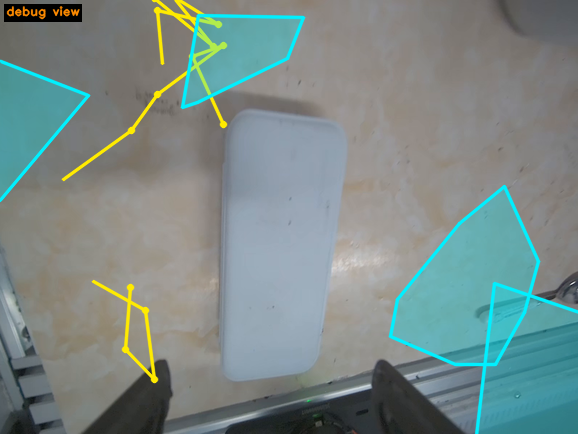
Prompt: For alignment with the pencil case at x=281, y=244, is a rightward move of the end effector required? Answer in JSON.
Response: {"value": true}

